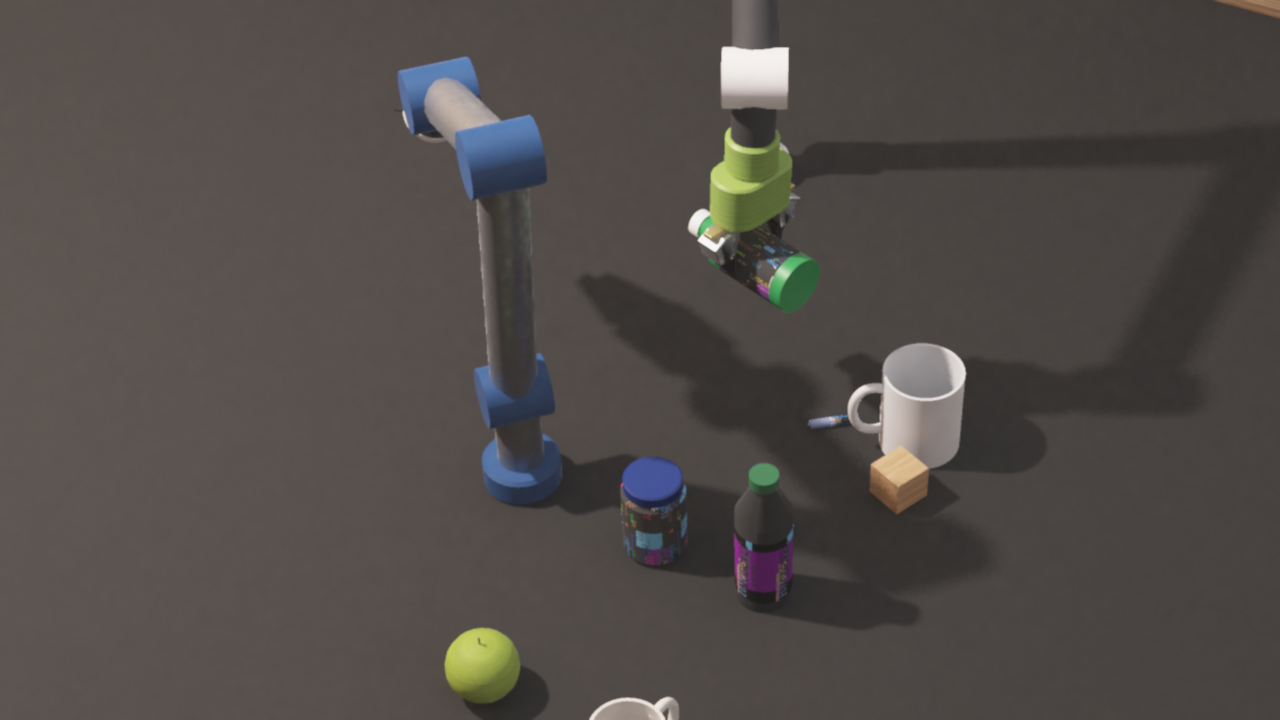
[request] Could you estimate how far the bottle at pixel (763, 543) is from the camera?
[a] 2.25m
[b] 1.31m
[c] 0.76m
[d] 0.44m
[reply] [a]
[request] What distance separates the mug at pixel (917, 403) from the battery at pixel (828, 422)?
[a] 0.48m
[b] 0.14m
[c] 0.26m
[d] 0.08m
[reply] [b]
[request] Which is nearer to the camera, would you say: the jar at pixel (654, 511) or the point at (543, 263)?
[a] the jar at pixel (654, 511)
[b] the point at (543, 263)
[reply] [a]
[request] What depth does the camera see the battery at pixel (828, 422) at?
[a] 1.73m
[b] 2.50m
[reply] [b]
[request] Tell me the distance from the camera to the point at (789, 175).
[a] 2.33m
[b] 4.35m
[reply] [a]
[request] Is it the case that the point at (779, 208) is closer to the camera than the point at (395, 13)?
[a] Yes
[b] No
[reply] [a]
